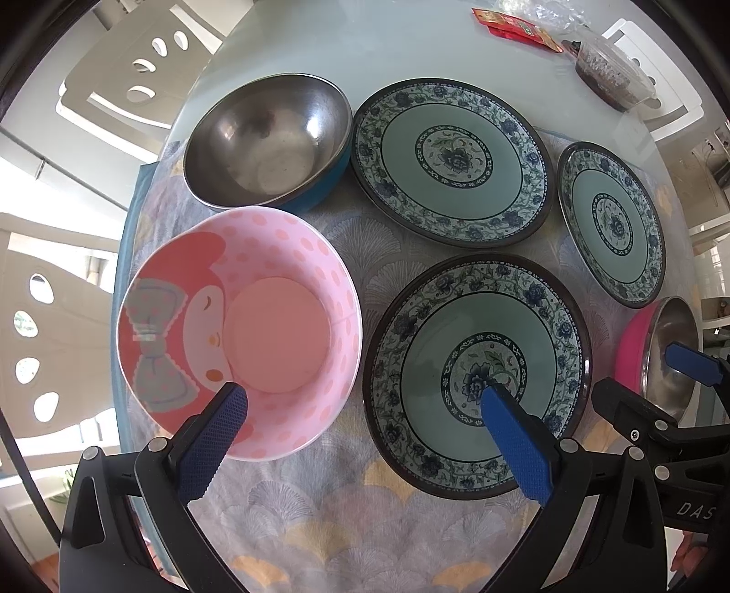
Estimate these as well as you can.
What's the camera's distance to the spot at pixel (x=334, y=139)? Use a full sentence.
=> Relative to the camera, the spot at pixel (x=334, y=139) sits at a depth of 7.1 in.
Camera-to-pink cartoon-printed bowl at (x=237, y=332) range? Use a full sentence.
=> Seen from the camera, the pink cartoon-printed bowl at (x=237, y=332) lies at a depth of 7.3 in.
